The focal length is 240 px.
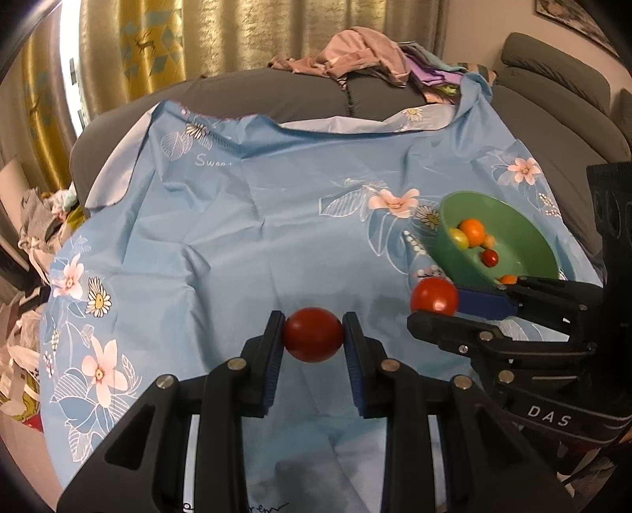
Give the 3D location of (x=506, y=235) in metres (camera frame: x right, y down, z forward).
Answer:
(0.318, -0.038, 0.316)

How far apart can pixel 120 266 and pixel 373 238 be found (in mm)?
383

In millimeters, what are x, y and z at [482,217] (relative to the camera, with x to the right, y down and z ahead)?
(271, -67, 328)

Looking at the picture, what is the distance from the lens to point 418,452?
0.133 ft

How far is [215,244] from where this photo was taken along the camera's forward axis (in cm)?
29.8

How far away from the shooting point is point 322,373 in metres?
0.22

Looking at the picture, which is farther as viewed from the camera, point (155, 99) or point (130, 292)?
point (155, 99)

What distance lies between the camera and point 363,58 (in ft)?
1.55

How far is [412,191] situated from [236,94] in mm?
443

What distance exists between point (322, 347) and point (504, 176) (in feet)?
2.48

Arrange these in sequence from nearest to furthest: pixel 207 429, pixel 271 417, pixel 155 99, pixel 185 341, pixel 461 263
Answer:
pixel 207 429 < pixel 271 417 < pixel 185 341 < pixel 461 263 < pixel 155 99

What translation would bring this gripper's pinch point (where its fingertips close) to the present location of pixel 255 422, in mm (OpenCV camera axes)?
(-55, 114, 48)

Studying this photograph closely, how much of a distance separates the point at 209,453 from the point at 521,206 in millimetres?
725

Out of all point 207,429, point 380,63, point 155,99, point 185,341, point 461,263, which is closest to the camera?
point 207,429

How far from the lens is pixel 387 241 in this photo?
1.054 feet

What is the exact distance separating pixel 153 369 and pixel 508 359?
0.30 meters

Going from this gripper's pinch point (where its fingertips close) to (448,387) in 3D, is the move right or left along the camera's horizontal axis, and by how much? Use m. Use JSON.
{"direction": "right", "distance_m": 0.045}

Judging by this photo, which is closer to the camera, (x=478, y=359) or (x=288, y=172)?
(x=478, y=359)

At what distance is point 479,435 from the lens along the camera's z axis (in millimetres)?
41

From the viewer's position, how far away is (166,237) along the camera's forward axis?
0.32m

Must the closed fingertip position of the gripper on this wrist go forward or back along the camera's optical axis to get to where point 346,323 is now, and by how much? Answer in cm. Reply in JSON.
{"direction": "back", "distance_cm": 2.2}

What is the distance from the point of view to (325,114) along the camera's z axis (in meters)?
0.54

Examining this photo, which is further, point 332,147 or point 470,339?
point 332,147

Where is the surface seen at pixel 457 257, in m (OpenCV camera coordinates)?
(0.153, -0.001, 0.233)

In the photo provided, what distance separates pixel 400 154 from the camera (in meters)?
0.53

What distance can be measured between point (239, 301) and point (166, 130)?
1.387 ft

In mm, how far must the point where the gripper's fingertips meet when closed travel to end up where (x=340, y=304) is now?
144
